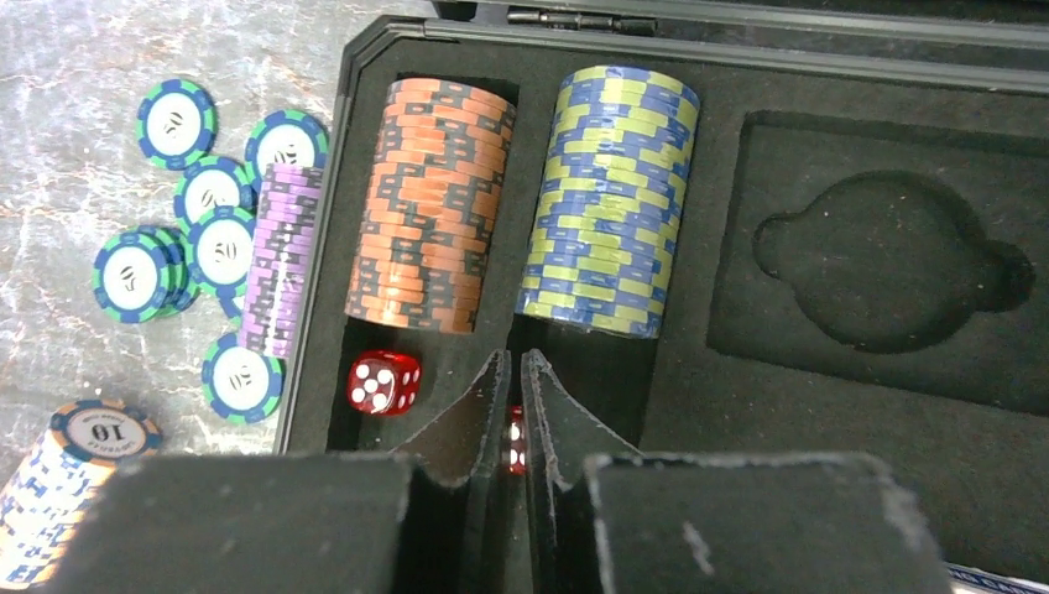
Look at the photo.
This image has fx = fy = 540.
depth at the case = 139 mm
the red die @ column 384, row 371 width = 22 mm
